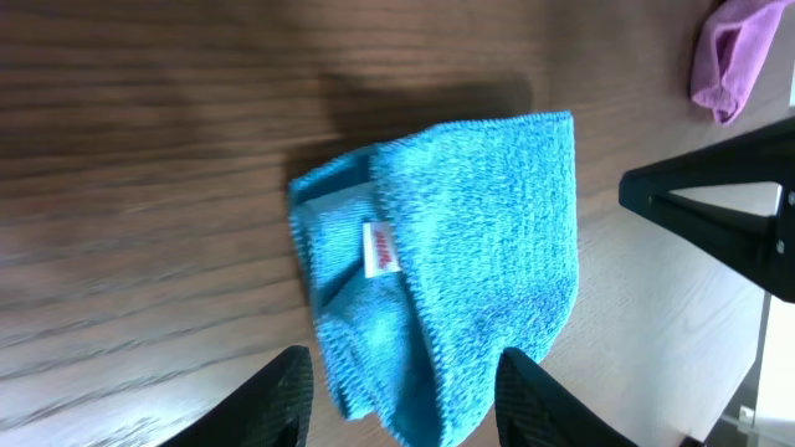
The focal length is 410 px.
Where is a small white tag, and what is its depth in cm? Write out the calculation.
Pixel: (381, 265)
Endpoints: (379, 222), (382, 273)
Size in pixels = sqrt((382 - 379)^2 + (273 - 222)^2) = 51 px
Real size ≈ 2.0 cm
Distance from the camera = focal length * real size / size in pixels = 410 * 2.0 / 51 = 16.1 cm
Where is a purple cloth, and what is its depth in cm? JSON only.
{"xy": [738, 31], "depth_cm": 37.8}
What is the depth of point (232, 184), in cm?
14.7
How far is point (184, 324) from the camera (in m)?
0.143
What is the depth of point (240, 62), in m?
0.143
